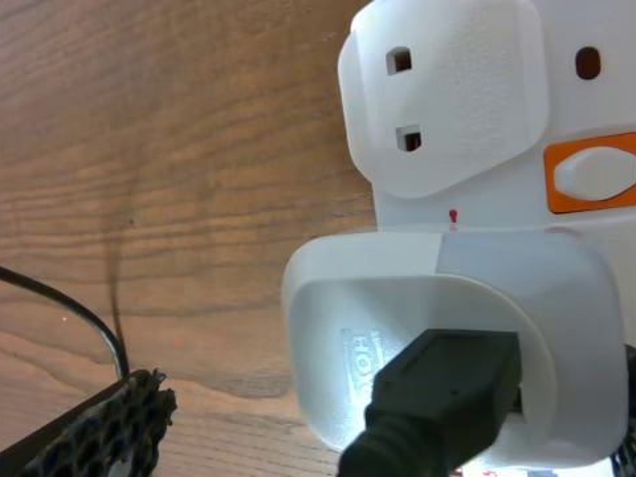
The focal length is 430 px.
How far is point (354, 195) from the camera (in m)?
0.143
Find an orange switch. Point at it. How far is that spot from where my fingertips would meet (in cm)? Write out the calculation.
Where the fingertips would meet: at (359, 394), depth ≈ 9.5 cm
Orange switch: at (631, 141), depth ≈ 9.1 cm
Ahead = object depth - fingertip depth = 9.1 - 9.5 = -0.4 cm
Right of the fingertips ≈ 5.8 cm
Down from the fingertips ≈ -5.5 cm
Straight-line distance = √(ahead² + right² + down²) = √((-0.4)² + 5.8² + (-5.5)²) = 8.0 cm
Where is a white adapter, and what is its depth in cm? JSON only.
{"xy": [498, 88], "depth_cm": 9.3}
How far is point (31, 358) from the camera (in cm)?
24.9
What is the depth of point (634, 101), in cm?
9.0
